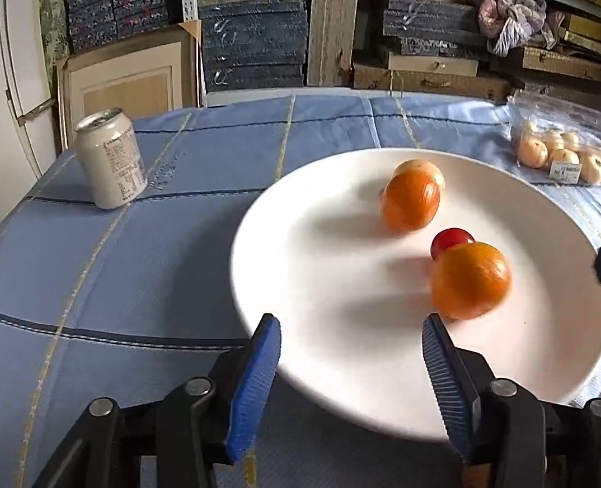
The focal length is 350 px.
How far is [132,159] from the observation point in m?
0.31

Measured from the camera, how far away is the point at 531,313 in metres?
0.19

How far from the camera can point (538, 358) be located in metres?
0.16

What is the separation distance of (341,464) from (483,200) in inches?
9.49

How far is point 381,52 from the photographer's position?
1.11m

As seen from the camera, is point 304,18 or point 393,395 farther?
point 304,18

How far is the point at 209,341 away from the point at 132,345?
0.06 m

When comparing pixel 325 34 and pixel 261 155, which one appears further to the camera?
pixel 325 34

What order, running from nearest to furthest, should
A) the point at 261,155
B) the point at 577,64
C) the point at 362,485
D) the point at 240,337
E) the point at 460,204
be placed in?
1. the point at 362,485
2. the point at 240,337
3. the point at 460,204
4. the point at 261,155
5. the point at 577,64

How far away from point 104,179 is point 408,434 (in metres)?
0.32

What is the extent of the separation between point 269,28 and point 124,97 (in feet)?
1.91

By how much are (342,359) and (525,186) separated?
217 millimetres

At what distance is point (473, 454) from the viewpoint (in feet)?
0.20

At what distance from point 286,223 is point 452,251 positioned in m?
0.12

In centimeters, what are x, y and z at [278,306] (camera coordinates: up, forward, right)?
(-3.6, 19.9, -1.3)

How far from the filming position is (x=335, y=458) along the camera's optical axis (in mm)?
145

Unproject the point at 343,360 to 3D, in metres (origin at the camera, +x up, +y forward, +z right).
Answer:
(-0.063, 0.177, 0.022)

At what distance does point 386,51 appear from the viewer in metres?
1.07

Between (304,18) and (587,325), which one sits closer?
(587,325)

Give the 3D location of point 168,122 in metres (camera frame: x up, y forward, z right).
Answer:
(0.180, 0.473, -0.205)

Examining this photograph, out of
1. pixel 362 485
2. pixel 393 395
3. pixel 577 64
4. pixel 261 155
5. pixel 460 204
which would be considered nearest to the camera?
pixel 362 485

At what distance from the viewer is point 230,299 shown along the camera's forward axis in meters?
0.23

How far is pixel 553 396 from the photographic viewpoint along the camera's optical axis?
0.12 metres
